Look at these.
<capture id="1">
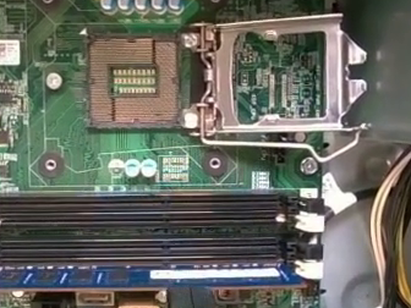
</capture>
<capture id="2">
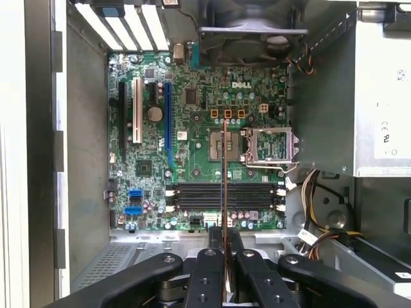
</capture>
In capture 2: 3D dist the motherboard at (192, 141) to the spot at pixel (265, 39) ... 165 mm
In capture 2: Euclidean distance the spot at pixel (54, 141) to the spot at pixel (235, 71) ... 247 mm
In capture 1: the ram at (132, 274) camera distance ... 207 mm
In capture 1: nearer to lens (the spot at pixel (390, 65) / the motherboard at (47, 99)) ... the spot at pixel (390, 65)
